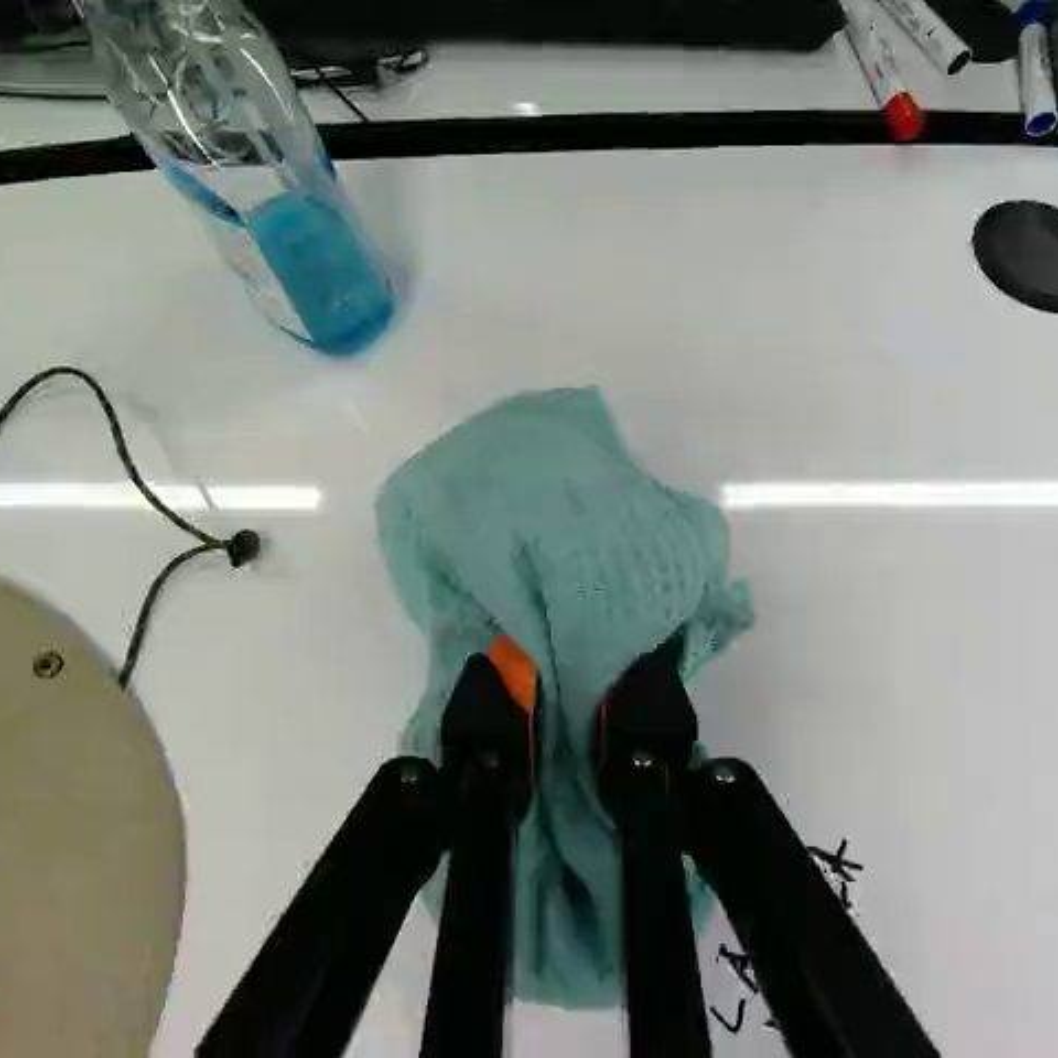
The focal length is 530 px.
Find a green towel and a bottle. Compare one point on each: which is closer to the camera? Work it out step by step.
Green towel: at (556, 516), depth ~ 13.9 cm
Bottle: at (307, 245), depth ~ 24.6 cm
Comparison: 13.9 < 24.6
Closer: green towel
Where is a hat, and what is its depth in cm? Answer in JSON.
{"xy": [80, 783], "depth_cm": 24.4}
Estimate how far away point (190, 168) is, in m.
0.20
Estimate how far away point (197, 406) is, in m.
0.31
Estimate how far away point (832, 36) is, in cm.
37.7
